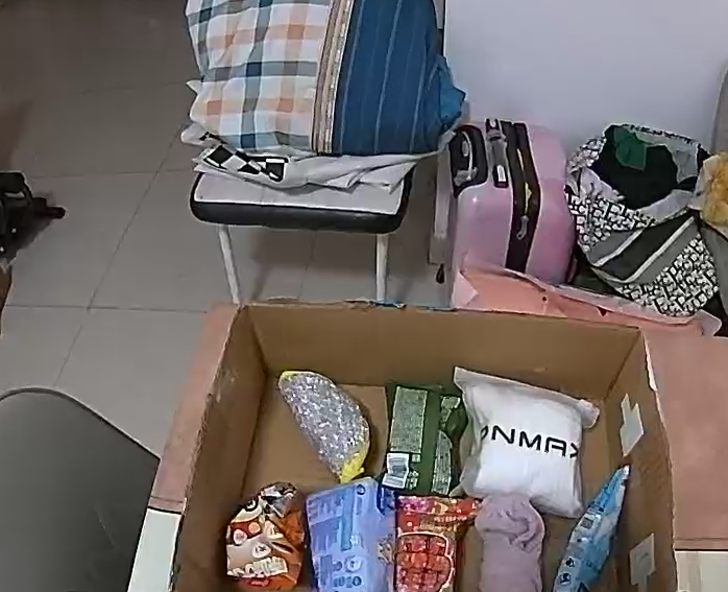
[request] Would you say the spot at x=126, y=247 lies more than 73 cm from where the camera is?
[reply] yes
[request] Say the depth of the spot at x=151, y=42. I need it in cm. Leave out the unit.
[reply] 276.2
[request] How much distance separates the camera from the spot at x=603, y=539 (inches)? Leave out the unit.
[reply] 17.6
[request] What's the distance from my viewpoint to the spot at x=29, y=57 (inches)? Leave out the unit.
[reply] 113.3
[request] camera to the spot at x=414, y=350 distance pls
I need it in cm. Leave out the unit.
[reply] 54.5
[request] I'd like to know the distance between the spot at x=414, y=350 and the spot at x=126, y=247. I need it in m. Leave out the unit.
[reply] 1.482
